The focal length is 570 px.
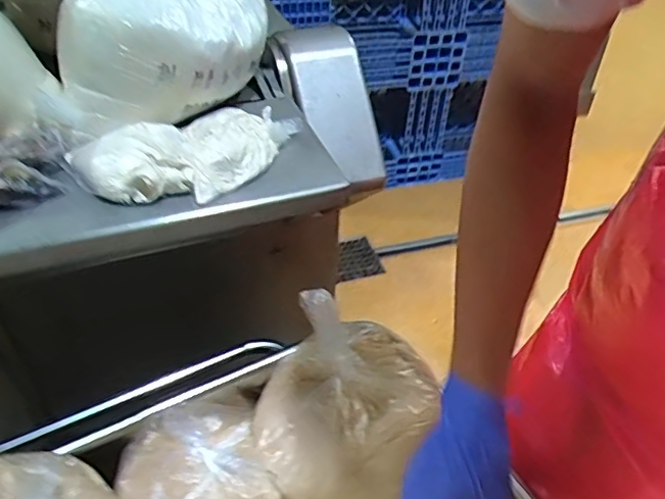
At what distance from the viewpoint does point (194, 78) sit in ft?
2.045

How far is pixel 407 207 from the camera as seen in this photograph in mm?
2199

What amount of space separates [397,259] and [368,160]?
1.280 m

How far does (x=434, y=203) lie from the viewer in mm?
2221

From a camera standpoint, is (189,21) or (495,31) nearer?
(189,21)

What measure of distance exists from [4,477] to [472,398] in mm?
452

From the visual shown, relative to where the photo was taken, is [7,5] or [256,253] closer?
[7,5]

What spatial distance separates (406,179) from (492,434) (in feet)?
6.585

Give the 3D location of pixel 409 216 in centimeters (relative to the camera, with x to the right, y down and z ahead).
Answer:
(29.5, -12.5, 218.7)

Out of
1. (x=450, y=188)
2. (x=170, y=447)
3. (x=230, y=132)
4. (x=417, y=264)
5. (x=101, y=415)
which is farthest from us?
(x=450, y=188)

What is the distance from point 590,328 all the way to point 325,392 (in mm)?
315

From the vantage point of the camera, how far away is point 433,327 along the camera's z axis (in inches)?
67.86

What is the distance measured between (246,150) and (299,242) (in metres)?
0.500

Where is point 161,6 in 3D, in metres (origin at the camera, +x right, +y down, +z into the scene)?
(-0.178, -0.253, 0.598)

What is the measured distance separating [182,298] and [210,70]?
17.93 inches

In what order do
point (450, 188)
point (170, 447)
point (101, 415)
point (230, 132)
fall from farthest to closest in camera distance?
point (450, 188), point (101, 415), point (170, 447), point (230, 132)

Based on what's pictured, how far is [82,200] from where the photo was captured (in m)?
0.571

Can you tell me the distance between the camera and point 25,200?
561 mm

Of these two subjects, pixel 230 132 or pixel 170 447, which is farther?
pixel 170 447

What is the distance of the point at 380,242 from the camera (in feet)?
6.958

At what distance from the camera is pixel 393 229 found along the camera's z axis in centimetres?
215.4

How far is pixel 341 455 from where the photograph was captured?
24.04 inches

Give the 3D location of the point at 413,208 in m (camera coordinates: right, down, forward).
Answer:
(0.313, -0.158, 2.204)
